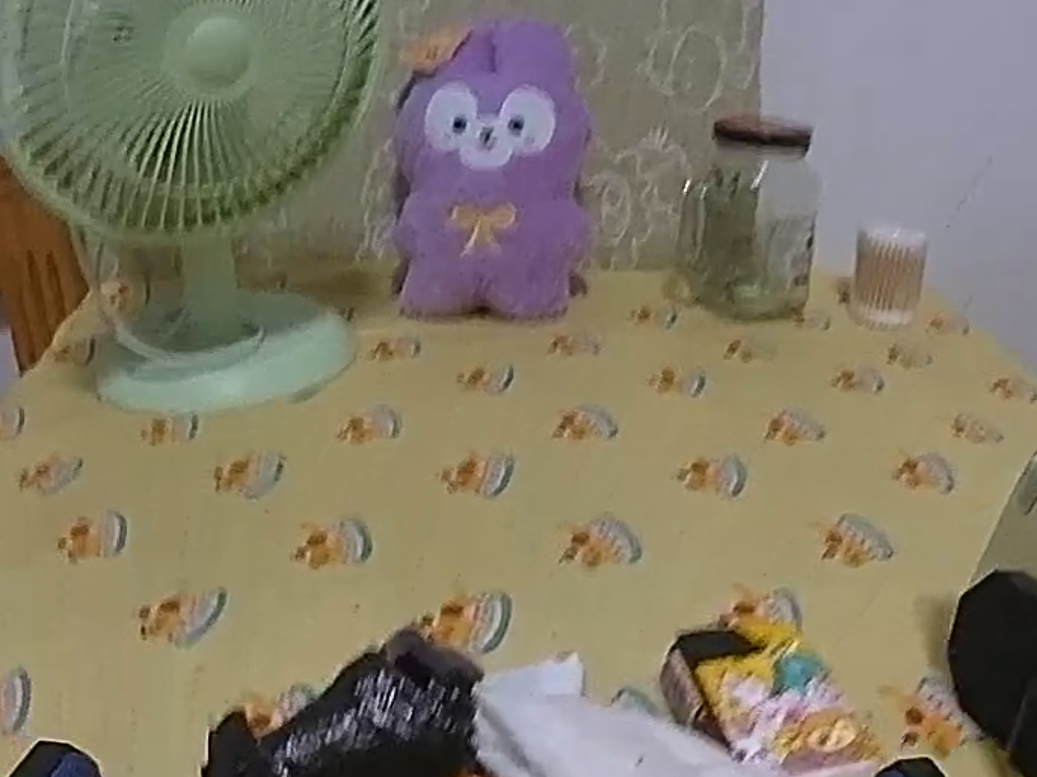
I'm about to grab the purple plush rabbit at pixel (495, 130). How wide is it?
My estimate is 12.7 cm.
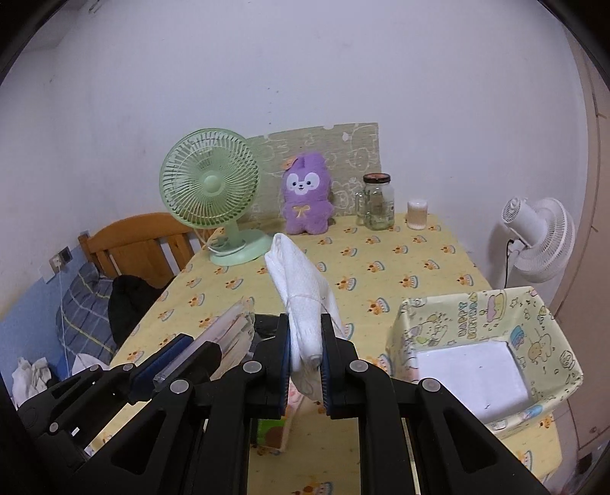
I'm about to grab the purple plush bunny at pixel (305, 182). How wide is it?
My estimate is 12.2 cm.
